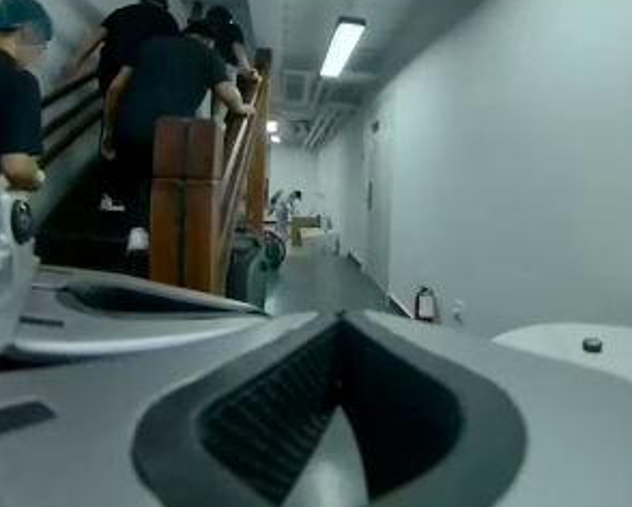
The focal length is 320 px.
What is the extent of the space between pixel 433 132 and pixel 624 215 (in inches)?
57.17

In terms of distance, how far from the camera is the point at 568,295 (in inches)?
40.70

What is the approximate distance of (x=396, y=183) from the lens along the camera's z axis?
9.116ft

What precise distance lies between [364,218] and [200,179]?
3247mm

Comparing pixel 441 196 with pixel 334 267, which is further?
pixel 334 267

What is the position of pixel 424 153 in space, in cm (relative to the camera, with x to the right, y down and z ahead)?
(78.5, -69.3, 216.9)

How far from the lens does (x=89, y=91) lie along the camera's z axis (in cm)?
211.3

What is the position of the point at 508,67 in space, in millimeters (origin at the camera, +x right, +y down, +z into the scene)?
(899, -812, 1166)

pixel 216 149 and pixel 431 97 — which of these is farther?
pixel 431 97

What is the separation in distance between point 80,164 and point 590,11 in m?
3.18

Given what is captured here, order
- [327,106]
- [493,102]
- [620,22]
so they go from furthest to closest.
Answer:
[327,106]
[493,102]
[620,22]

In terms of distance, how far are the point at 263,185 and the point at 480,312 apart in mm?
1936

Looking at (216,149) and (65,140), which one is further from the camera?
(65,140)

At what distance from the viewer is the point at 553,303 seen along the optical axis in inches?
43.82

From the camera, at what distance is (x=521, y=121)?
45.77 inches

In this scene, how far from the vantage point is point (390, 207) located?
2.96 meters

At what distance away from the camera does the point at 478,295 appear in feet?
5.37

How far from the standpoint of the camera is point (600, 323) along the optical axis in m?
0.89

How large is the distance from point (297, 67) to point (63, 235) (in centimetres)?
270.8

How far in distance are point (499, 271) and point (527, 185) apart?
1.463ft

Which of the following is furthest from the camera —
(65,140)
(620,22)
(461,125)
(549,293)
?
(65,140)

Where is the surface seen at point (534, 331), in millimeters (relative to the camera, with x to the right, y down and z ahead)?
(586, 248, 813)

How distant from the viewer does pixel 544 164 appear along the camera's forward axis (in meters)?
1.07
